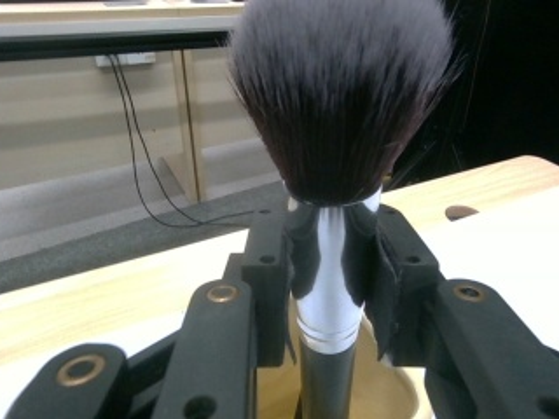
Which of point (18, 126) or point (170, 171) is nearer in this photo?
point (18, 126)

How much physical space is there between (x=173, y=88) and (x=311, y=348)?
129.8 cm

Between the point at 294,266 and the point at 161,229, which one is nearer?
the point at 294,266

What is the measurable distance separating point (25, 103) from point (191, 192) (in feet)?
2.046

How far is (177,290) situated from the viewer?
1.150 ft

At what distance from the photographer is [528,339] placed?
0.058 metres

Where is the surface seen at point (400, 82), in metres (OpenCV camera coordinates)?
(0.021, -0.022, 0.066)

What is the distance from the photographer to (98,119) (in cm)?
119.3

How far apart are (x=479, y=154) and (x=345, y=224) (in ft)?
4.881

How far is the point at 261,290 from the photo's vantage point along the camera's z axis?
7.7cm

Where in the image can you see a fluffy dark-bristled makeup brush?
(341, 96)

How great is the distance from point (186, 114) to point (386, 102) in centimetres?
136.0

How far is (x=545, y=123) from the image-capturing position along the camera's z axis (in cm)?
108.5

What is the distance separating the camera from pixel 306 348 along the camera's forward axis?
4.39 inches

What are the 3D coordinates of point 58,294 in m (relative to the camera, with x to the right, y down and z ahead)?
(-0.199, 0.077, 0.345)

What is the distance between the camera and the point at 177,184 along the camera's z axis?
4.851 ft

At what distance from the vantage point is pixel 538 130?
111.1cm

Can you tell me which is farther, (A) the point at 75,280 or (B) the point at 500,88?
(B) the point at 500,88
